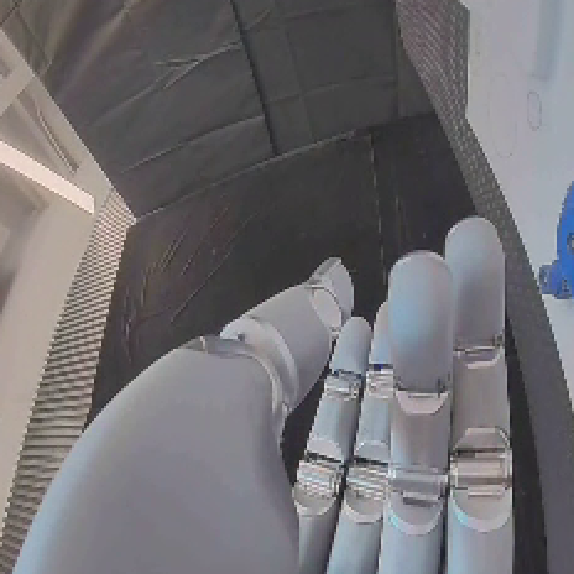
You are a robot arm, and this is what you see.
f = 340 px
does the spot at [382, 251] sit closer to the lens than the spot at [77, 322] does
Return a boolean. true
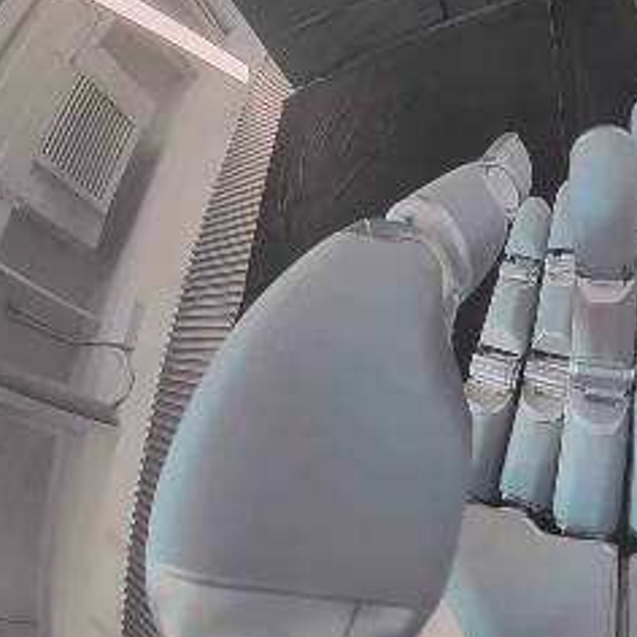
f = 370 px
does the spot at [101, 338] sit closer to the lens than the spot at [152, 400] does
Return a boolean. false
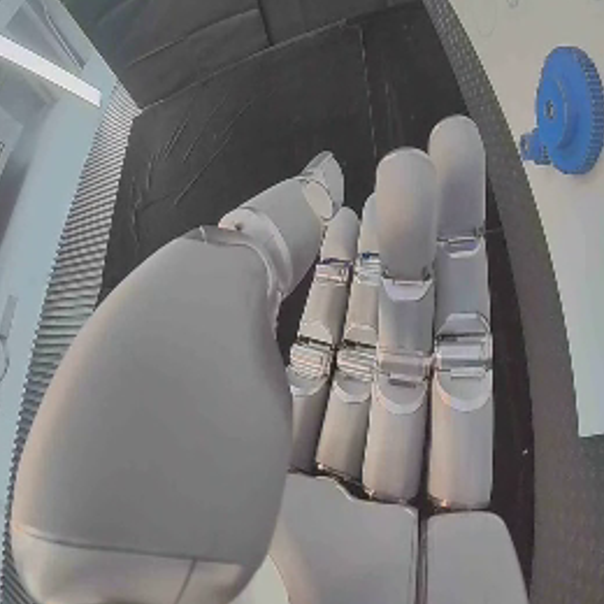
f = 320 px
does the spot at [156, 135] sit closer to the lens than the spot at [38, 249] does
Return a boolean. true
